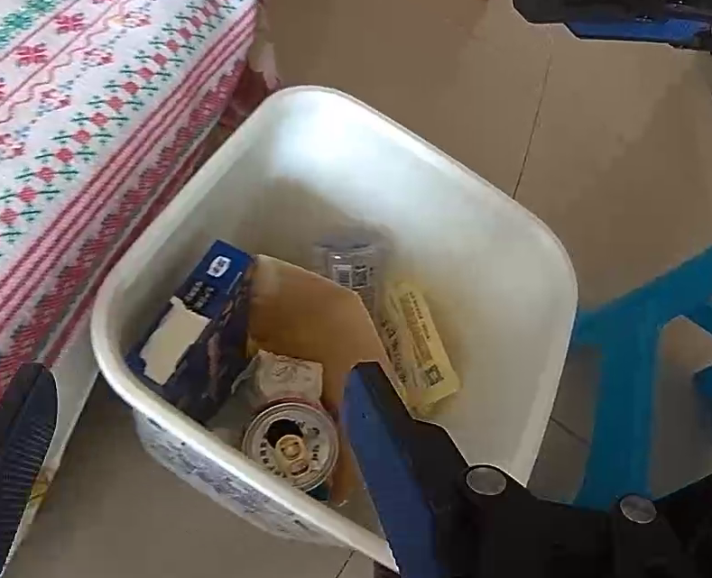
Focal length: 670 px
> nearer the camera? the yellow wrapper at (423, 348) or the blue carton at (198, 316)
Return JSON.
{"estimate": "blue carton"}
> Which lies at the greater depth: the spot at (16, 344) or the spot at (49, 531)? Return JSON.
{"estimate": "spot at (49, 531)"}
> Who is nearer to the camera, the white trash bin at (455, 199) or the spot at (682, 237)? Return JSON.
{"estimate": "white trash bin at (455, 199)"}
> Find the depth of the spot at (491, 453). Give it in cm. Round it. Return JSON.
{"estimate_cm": 30}
